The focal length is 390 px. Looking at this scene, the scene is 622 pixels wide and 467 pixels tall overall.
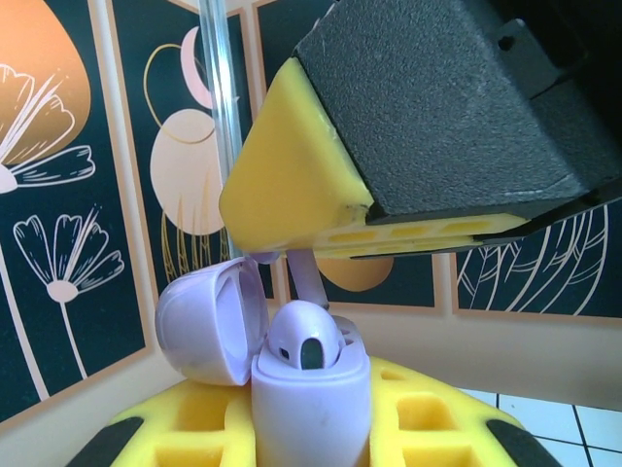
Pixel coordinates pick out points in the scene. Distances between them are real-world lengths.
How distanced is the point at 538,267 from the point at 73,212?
72.3 centimetres

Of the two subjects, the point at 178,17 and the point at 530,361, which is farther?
the point at 178,17

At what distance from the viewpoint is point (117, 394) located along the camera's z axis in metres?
0.599

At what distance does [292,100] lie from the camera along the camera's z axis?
0.237 ft

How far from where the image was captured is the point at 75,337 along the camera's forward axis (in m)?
0.545

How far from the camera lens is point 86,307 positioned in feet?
1.840

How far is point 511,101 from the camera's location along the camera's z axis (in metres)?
0.065

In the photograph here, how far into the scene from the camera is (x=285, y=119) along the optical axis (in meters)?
0.074

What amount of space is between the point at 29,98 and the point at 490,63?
0.610m

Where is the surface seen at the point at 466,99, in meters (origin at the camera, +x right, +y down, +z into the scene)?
(0.027, -0.023, 0.066)

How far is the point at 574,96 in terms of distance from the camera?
69mm

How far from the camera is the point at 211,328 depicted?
6.5 cm

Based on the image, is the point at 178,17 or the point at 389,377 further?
the point at 178,17

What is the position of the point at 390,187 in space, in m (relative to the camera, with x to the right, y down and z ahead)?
(0.014, -0.008, 0.065)

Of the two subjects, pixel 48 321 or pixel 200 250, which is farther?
pixel 200 250

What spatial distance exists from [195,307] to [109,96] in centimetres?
65.7

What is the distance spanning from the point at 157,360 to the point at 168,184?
0.316 metres

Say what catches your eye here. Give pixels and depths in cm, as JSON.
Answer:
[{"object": "black shell", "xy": [437, 97], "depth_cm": 6.6}, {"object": "lilac earbud", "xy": [309, 279], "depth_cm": 8.5}, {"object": "seated earbud", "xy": [303, 342], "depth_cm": 6.3}, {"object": "open lilac charging case", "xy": [313, 404], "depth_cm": 5.8}]
